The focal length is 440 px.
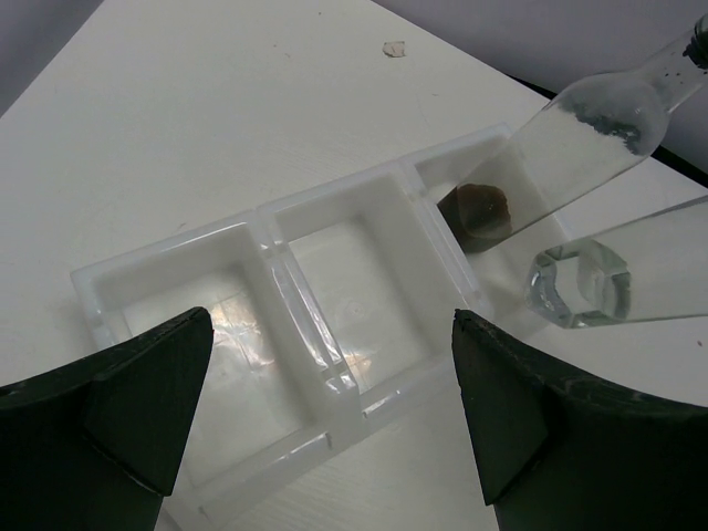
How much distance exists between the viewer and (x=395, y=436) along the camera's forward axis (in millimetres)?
355

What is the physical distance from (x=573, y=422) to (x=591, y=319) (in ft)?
0.860

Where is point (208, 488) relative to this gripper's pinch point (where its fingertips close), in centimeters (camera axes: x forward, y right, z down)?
(12.5, -8.2, 12.3)

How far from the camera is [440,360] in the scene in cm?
34.8

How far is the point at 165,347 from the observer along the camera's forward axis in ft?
0.368

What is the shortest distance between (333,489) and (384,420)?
69 millimetres

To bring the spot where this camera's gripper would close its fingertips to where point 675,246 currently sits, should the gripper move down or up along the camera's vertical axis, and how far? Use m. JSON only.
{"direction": "up", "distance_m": 0.029}

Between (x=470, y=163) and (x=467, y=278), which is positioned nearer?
(x=467, y=278)

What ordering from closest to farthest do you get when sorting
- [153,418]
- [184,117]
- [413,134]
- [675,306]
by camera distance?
[153,418]
[675,306]
[184,117]
[413,134]

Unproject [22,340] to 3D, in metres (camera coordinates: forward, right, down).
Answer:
(0.307, -0.231, 0.050)

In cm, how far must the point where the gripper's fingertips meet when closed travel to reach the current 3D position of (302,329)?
13.9

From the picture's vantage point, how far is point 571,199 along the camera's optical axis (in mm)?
305

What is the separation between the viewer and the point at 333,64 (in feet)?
1.481

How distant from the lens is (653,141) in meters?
0.249

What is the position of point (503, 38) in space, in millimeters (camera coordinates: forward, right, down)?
(507, 187, -273)

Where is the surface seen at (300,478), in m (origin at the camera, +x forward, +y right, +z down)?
(0.326, -0.034, 0.158)

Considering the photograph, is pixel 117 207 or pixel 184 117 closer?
pixel 117 207

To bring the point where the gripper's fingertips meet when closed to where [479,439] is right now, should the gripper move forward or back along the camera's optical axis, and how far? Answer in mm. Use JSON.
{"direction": "back", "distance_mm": 32}

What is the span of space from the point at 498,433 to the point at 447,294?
23.5 cm

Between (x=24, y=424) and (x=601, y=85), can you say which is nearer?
(x=24, y=424)

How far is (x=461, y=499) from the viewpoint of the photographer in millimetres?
354

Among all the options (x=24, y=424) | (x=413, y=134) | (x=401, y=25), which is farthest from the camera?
(x=401, y=25)

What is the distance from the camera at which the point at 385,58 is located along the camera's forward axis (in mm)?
473

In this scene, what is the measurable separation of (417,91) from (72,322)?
39.5 cm

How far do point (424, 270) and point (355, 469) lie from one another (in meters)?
0.166

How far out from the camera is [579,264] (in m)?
0.285

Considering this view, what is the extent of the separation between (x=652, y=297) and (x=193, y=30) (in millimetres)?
444
